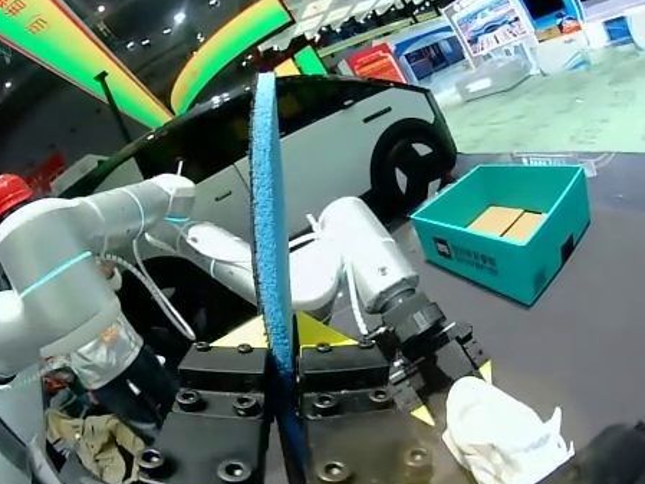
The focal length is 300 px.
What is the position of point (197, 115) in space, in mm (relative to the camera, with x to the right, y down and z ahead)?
(-1098, -1114, 2373)

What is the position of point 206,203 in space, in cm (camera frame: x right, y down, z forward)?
(-99.5, -32.3, 246.4)

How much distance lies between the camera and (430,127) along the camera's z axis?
292.5cm

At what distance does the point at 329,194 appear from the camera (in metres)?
2.709

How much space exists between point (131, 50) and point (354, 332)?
7723 millimetres

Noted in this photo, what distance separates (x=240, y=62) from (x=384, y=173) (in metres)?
5.467

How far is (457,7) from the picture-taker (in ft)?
17.627

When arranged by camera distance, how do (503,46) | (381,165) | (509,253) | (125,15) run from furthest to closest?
1. (503,46)
2. (125,15)
3. (381,165)
4. (509,253)

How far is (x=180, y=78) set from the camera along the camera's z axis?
5786 millimetres

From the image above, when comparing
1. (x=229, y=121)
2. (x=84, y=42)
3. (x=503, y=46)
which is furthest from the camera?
(x=503, y=46)

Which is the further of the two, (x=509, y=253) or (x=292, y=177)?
(x=292, y=177)

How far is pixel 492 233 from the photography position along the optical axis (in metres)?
0.727

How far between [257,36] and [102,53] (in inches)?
141.94

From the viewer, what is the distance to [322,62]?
6328 millimetres

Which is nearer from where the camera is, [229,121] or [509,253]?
[509,253]

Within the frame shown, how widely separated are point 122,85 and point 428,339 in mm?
7666

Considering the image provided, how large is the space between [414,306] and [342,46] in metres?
7.772

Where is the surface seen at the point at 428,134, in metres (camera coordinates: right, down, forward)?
(1.146, -1.092, 2.932)

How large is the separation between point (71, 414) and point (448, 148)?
4401 mm

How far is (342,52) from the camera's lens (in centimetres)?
656.4

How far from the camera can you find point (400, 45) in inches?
239.98

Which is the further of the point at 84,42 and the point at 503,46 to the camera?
the point at 503,46

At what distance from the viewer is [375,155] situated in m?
2.763
